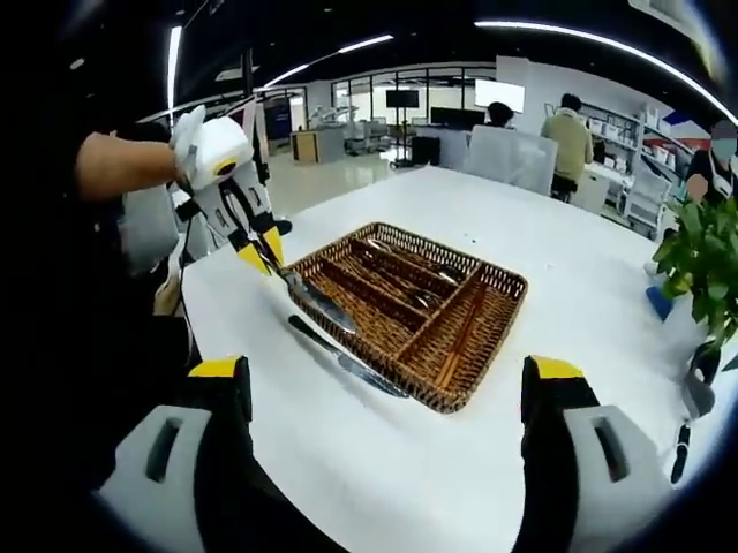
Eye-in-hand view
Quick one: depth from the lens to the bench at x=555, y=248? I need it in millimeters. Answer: 527 mm
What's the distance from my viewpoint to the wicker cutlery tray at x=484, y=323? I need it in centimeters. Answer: 35.0 cm
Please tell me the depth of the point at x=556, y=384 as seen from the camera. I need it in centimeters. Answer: 6.7 cm
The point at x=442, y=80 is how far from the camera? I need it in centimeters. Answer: 467.2 cm
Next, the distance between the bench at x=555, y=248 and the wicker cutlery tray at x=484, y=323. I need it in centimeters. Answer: 36.7 cm
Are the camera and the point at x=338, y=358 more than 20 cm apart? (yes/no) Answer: Yes
